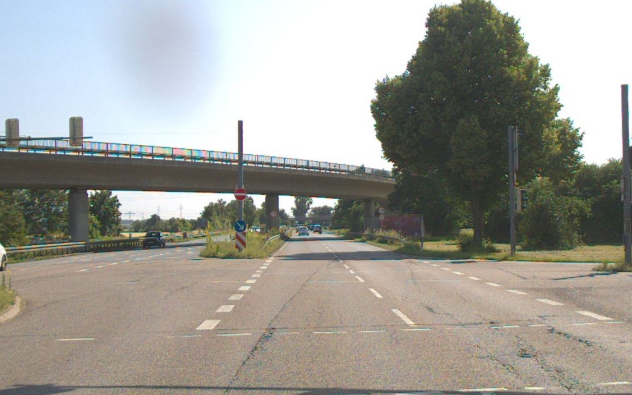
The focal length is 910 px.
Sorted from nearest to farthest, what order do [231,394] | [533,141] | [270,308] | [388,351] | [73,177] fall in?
[231,394], [388,351], [270,308], [533,141], [73,177]

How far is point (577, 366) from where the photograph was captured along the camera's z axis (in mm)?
9989

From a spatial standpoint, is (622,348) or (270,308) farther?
(270,308)

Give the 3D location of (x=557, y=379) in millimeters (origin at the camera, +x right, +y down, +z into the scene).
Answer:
(2500, 1794, 9305)

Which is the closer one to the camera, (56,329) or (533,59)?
(56,329)

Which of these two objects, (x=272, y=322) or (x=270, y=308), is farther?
(x=270, y=308)

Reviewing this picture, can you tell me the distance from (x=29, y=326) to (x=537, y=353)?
773cm

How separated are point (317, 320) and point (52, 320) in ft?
14.3

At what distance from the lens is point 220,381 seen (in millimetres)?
8912

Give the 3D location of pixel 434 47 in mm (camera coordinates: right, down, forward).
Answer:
(7106, -8559, 54489)

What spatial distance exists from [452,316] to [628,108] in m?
20.0

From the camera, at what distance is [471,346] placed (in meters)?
11.8

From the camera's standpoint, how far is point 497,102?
54.7 meters

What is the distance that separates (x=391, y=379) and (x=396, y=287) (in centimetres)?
1437

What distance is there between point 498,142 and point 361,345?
1685 inches

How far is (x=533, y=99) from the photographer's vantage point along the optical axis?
53070 mm

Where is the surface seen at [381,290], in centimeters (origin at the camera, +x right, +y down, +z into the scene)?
(161, 217, 2217)

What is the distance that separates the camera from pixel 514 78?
5224cm

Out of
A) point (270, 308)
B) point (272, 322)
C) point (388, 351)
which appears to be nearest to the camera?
point (388, 351)

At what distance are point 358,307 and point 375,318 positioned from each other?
2.30 meters

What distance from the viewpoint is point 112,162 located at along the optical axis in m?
70.6

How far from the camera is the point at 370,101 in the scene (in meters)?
55.7

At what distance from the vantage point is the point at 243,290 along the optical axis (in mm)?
22034
